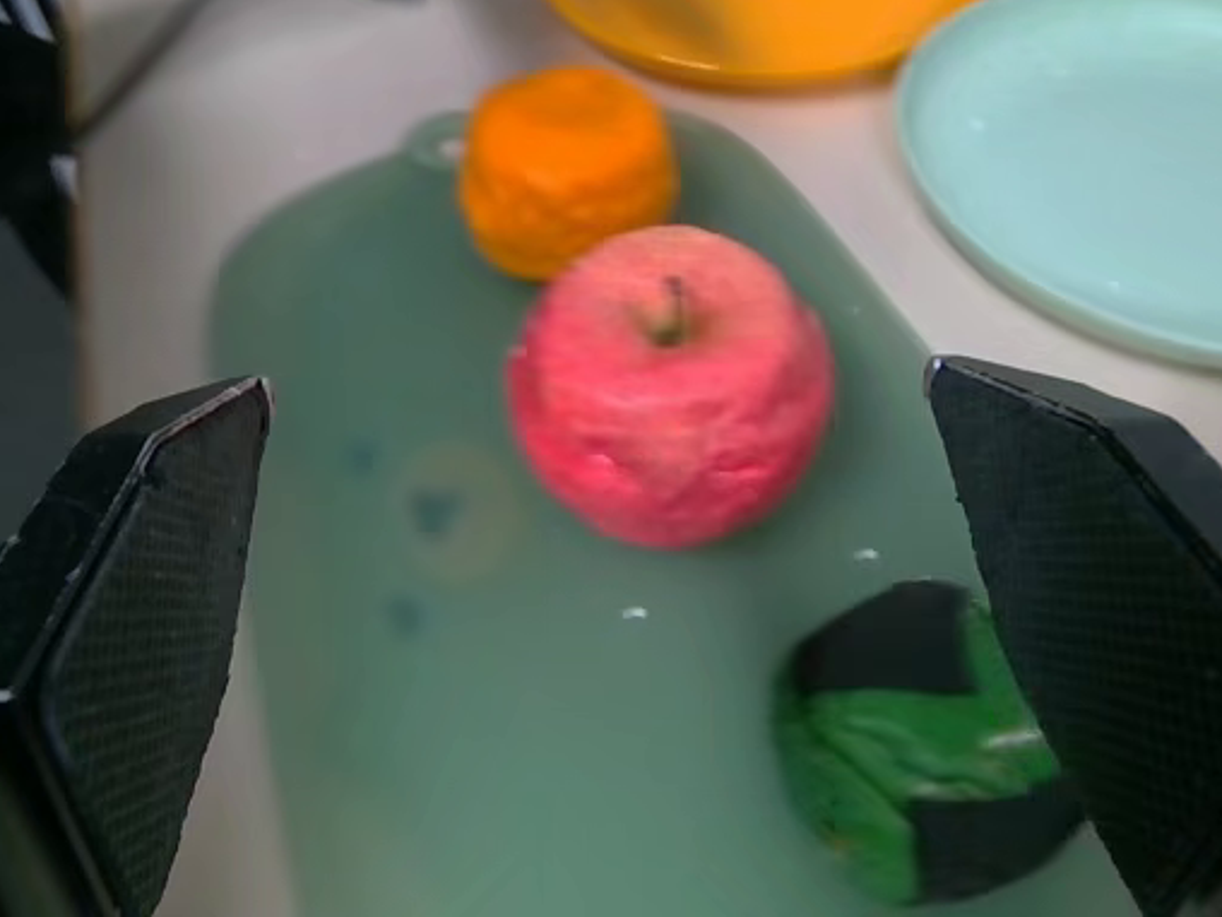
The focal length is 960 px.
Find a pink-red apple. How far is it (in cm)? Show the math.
Pixel: (667, 369)
Edges: (565, 272), (774, 504)
Span in the image = sqrt((774 - 565)**2 + (504 - 272)**2) = 312 px
Real span ~ 7.5 cm
Distance from the camera = focal length * real span / span in the image = 960 * 7.5 / 312 = 23.1 cm
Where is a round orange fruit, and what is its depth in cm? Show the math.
Pixel: (566, 152)
Edges: (462, 213), (660, 114)
Span in the image = sqrt((660 - 462)**2 + (213 - 114)**2) = 221 px
Real span ~ 6.8 cm
Distance from the camera = focal length * real span / span in the image = 960 * 6.8 / 221 = 29.5 cm
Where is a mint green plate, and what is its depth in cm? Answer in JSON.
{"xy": [1100, 123], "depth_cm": 34.9}
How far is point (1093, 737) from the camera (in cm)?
7.3
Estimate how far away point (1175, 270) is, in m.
0.298
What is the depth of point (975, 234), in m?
0.317
